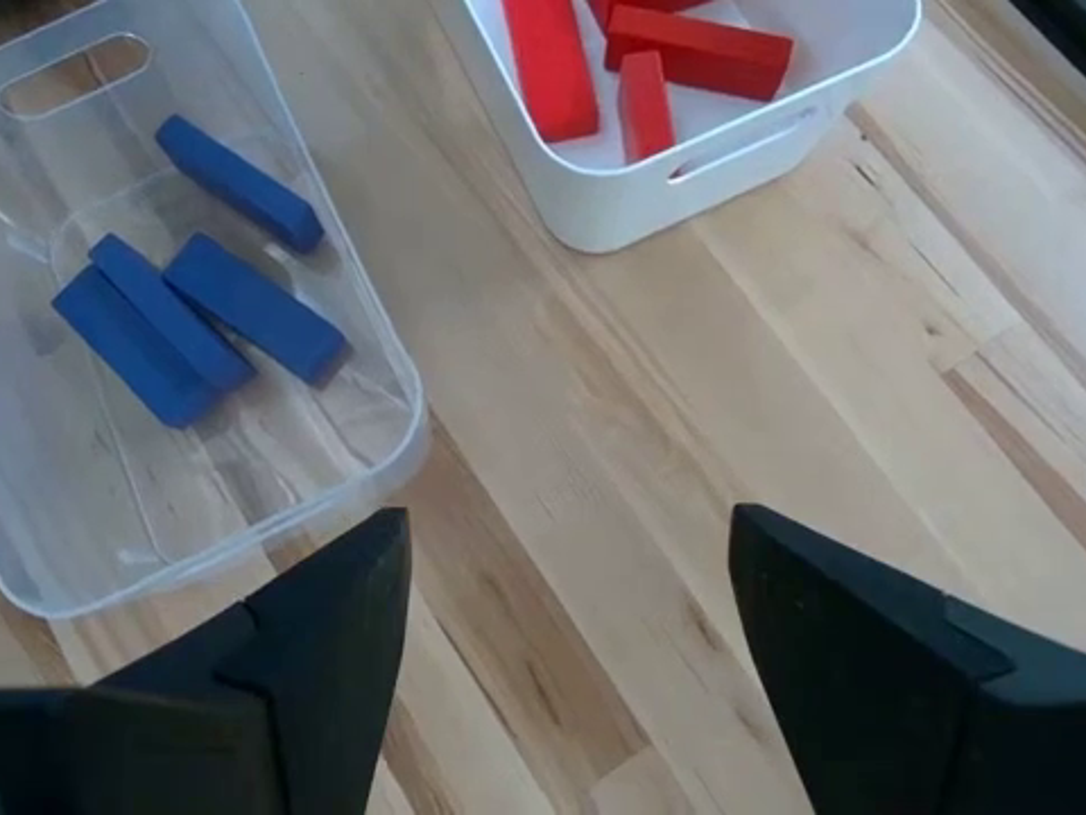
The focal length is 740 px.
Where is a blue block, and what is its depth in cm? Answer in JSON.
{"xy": [227, 286], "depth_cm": 29.7}
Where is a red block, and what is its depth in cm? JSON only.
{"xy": [718, 57], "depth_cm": 30.3}
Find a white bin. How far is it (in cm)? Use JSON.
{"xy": [609, 202], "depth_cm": 25.8}
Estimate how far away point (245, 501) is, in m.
0.298
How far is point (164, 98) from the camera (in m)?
0.339
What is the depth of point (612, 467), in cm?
29.5
